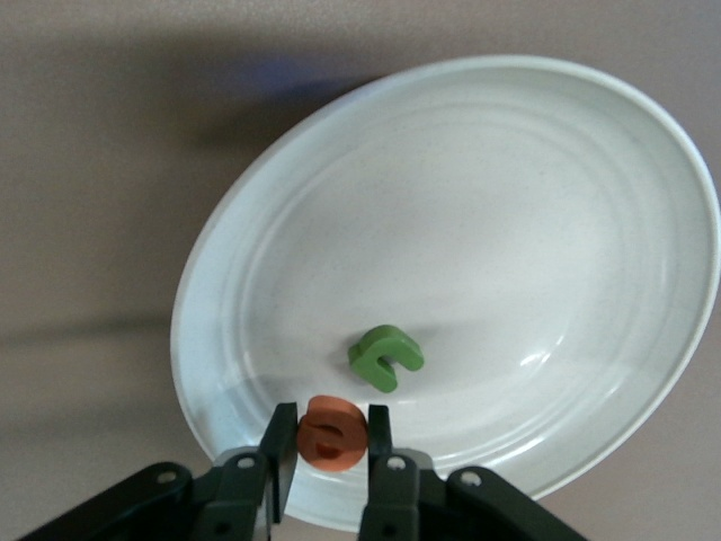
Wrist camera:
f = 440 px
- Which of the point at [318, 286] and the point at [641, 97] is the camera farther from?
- The point at [318, 286].
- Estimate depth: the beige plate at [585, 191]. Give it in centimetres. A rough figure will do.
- 16 centimetres.
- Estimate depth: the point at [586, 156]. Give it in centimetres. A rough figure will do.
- 15 centimetres.
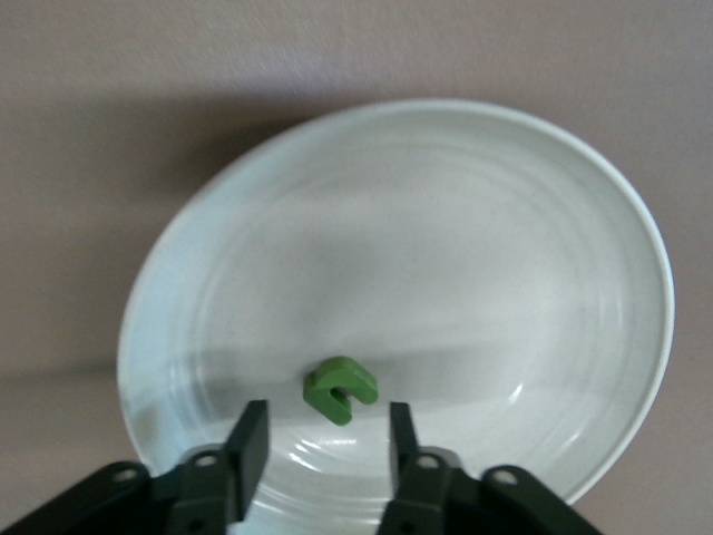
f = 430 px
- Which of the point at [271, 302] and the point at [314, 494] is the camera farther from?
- The point at [314, 494].
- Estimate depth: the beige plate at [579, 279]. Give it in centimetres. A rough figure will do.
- 17 centimetres.
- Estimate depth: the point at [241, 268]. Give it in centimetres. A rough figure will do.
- 15 centimetres.
